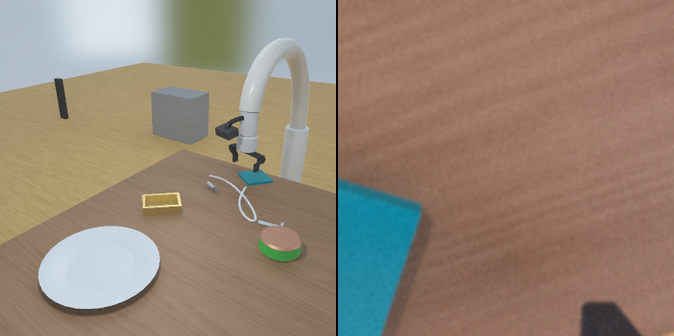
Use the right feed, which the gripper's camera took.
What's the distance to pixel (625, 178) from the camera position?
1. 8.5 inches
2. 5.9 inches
2. 5.9 inches

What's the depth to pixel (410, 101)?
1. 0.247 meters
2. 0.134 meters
2. 0.134 meters

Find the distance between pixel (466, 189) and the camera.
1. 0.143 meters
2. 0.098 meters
1. 0.143 meters

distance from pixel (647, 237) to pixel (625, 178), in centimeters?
1.8 centimeters

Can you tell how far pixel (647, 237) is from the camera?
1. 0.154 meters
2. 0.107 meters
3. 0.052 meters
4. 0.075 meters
1. 0.154 meters

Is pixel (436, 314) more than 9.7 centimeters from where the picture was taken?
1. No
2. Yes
2. Yes

